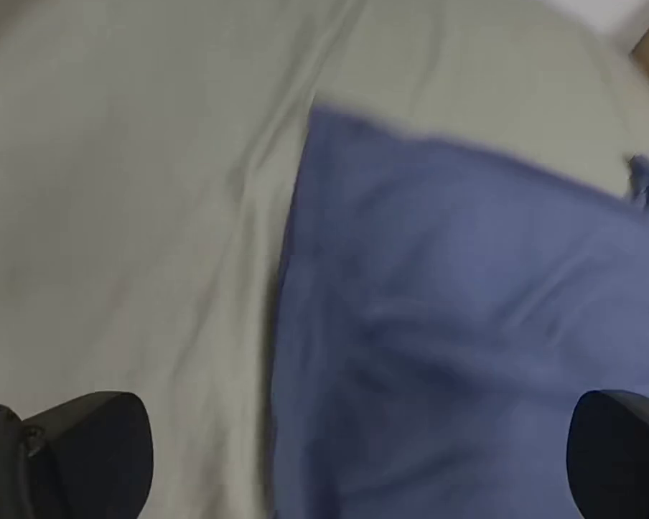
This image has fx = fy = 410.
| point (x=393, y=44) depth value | 17.6 in |
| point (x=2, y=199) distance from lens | 9.1 in |
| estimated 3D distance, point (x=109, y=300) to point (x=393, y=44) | 16.6 in |
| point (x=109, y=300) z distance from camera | 8.9 in |
